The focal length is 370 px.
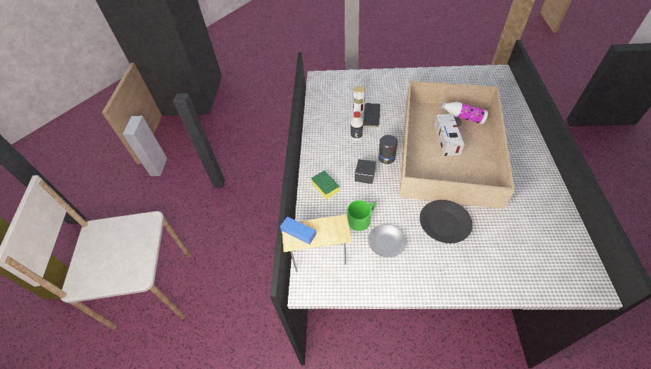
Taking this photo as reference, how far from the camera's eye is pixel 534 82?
1717 millimetres

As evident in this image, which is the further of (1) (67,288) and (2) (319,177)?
(1) (67,288)

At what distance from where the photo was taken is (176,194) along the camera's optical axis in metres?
2.613

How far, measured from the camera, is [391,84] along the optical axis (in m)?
1.943

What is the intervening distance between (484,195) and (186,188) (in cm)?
201.1

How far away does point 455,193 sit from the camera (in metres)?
1.414

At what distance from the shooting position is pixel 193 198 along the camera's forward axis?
258.3 centimetres

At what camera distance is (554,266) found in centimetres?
128.3

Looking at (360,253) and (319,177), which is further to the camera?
(319,177)

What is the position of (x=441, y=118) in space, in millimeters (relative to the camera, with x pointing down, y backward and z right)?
(-293, -1662, 516)

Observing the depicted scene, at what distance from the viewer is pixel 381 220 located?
4.709 ft

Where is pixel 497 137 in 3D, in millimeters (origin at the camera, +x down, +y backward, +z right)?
(-198, -1588, 735)

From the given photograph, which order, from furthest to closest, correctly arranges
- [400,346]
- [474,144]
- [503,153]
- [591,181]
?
[400,346]
[474,144]
[503,153]
[591,181]

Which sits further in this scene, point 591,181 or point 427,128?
point 427,128

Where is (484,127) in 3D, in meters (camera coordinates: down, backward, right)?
(-0.263, -1.709, 0.728)

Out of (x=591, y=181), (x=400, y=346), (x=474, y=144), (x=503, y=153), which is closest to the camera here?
(x=591, y=181)

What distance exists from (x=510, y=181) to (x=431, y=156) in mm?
349

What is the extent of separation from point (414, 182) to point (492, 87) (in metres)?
0.675

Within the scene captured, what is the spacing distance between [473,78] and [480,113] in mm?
357

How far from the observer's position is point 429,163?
5.229ft

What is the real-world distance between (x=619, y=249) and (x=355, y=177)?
3.019 feet

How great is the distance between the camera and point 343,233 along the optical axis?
47.35 inches

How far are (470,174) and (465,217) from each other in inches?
9.22
